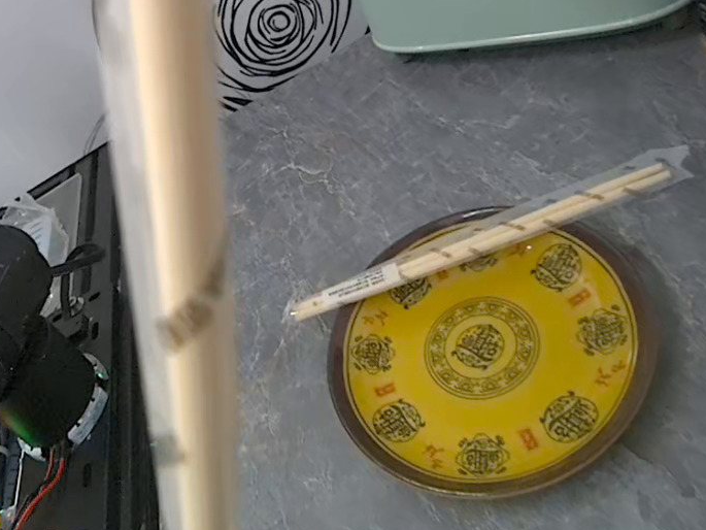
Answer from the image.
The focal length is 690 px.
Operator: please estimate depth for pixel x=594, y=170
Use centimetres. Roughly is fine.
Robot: It's 41 cm away.
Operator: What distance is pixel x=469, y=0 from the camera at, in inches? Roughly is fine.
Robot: About 18 in.
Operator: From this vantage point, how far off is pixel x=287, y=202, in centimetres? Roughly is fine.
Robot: 50 cm, roughly.
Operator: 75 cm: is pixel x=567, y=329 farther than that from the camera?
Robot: no
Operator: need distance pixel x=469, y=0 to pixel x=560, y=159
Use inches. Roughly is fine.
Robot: Best guess: 5 in.
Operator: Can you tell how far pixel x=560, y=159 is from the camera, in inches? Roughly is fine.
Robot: About 17 in from the camera.
